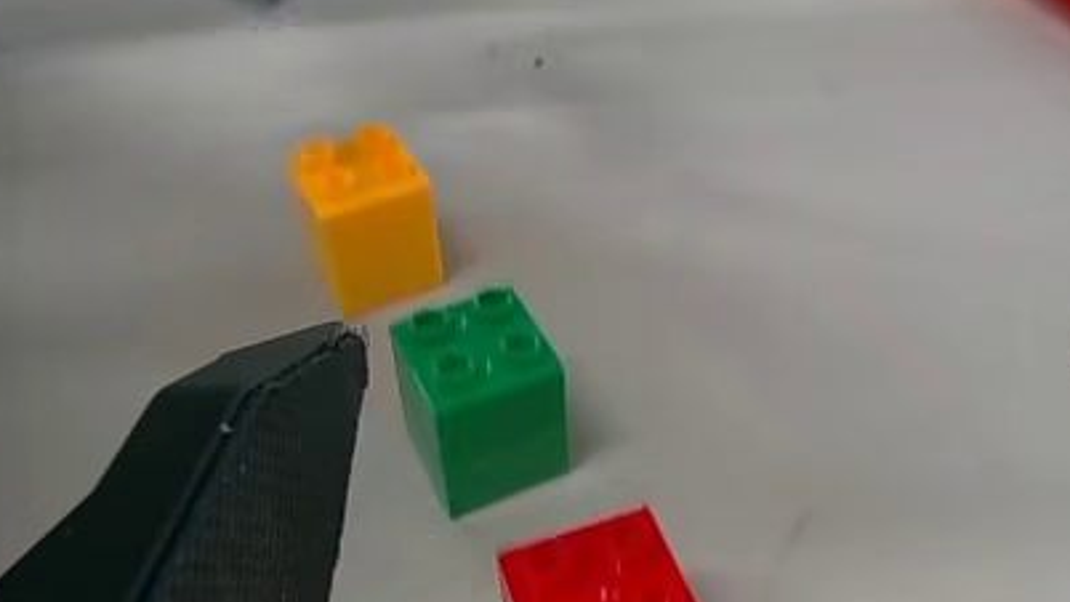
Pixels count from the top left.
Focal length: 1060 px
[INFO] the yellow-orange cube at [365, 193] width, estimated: 0.032 m
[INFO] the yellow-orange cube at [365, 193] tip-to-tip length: 0.045 m
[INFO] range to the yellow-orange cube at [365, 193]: 0.269 m
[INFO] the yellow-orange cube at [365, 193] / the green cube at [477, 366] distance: 0.067 m
